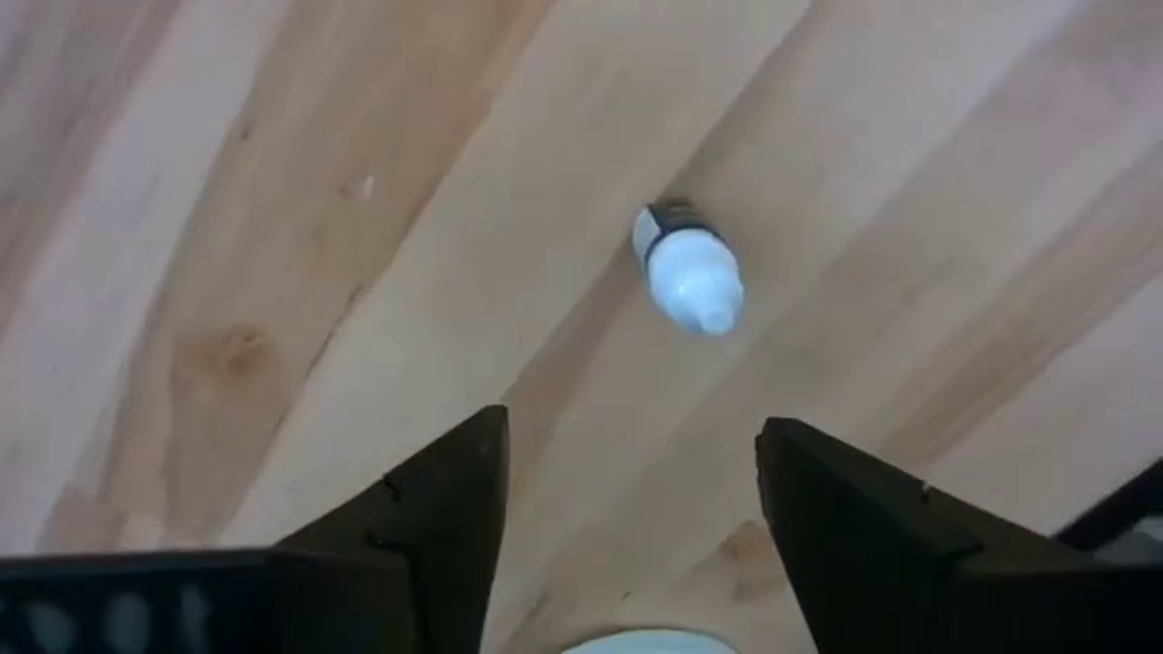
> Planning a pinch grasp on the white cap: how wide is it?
0.018 m
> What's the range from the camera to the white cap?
0.109 m
